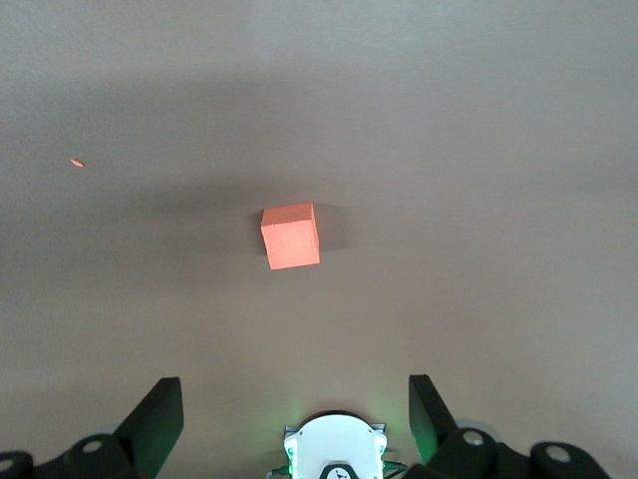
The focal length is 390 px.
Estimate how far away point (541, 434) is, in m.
0.73
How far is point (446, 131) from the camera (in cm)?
46.6
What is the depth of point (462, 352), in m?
0.63
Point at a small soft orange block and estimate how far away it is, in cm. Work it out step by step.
Location: (289, 227)
Edge pixels: (264, 239), (317, 232)
Size in the image = √((317 - 264)² + (239 - 232)²) = 53 px
Actual size ≈ 6.3 cm
Depth = focal length × actual size / size in the image = 390 × 6.3 / 53 = 46.4 cm
